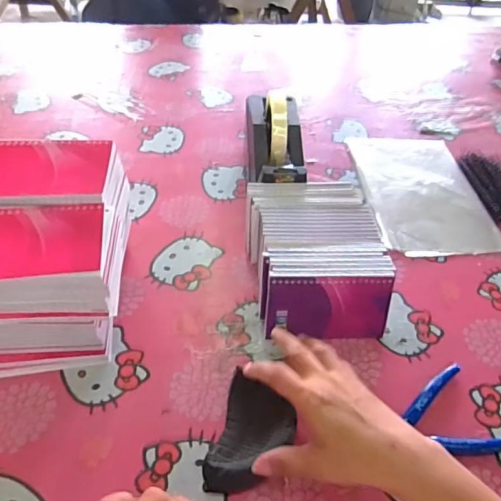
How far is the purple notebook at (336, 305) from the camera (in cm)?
49.0
